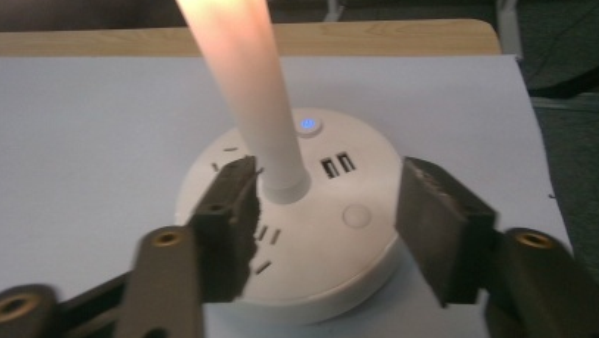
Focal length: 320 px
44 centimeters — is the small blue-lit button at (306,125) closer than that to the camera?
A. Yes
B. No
A
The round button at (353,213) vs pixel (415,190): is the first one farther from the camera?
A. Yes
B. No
A
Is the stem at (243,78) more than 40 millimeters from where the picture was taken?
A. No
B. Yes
B
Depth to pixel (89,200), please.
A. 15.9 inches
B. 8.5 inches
B
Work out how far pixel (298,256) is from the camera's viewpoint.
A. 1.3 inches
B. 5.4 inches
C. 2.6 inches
B
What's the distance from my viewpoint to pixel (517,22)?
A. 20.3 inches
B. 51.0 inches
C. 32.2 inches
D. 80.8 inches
B
